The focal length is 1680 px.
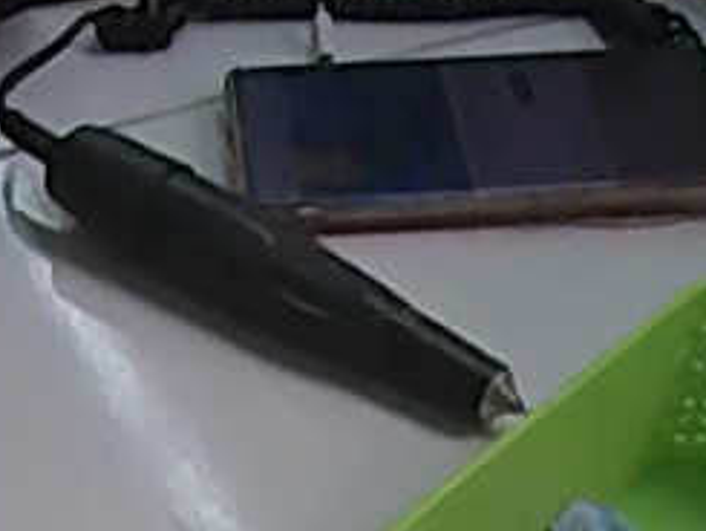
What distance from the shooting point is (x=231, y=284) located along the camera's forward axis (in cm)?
44.3

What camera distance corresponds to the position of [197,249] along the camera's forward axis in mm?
447

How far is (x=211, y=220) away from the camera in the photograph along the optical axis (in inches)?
17.66

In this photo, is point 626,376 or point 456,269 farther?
point 456,269

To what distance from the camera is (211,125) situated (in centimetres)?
53.5

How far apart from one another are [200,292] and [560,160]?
0.122 metres

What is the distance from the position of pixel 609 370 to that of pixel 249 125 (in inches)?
7.44

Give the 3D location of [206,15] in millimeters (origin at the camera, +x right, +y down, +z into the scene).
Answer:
(-49, -84, 564)

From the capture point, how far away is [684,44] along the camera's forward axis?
21.76 inches

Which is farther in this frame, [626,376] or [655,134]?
[655,134]

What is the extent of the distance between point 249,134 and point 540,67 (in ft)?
0.324

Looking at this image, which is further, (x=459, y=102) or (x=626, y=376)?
(x=459, y=102)

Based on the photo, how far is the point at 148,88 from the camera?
21.33 inches

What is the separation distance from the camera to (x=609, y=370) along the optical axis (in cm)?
35.7

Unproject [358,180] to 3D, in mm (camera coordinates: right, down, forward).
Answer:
(2, -25, 487)

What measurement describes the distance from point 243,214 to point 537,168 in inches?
3.83

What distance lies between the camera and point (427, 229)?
0.490 metres

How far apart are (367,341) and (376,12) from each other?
0.173 meters

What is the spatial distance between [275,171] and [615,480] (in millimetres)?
158

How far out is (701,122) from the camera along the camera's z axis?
0.512 meters

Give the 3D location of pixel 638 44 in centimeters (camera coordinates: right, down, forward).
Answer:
(9.3, -7.2, 54.5)
